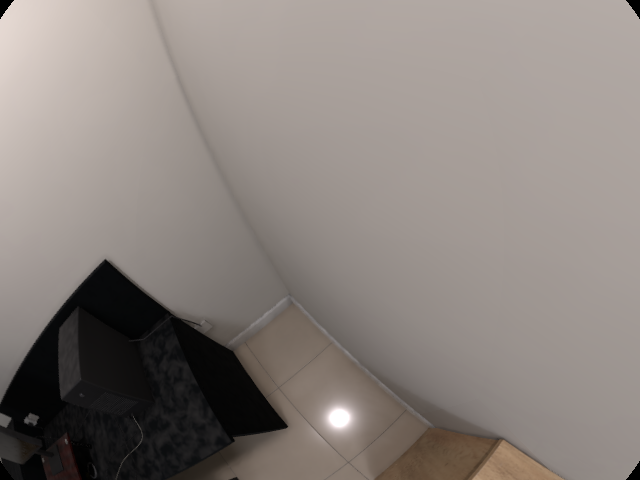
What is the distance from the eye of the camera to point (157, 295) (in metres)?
0.825

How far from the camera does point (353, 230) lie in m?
0.308

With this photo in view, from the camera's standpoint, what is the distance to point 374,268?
0.328 metres

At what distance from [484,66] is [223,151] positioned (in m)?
0.645

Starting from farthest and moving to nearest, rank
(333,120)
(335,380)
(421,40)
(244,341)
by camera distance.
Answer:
1. (244,341)
2. (335,380)
3. (333,120)
4. (421,40)

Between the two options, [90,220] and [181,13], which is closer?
[181,13]

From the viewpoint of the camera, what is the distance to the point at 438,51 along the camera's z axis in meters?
0.090

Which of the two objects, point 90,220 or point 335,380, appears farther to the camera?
point 335,380

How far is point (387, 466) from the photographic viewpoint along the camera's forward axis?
2.539 ft

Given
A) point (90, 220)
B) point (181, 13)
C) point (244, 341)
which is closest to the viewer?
point (181, 13)

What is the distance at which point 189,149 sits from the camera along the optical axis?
0.662 m

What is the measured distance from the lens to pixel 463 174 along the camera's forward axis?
5.28 inches

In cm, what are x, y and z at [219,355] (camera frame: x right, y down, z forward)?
(-54.1, 62.2, 107.7)

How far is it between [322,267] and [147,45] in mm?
816

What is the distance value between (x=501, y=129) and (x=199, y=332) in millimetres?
1343

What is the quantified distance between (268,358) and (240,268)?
641 mm

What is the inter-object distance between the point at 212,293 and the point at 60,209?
78.8cm

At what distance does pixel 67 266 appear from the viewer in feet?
1.572

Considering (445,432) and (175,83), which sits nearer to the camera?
(175,83)

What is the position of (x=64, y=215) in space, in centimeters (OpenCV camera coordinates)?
(-81.7, -7.8, 42.3)

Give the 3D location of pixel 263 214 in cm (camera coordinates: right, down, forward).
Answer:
(-16.3, -7.4, 66.0)

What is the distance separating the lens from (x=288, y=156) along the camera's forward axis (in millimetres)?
317

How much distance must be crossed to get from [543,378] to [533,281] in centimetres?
15.7
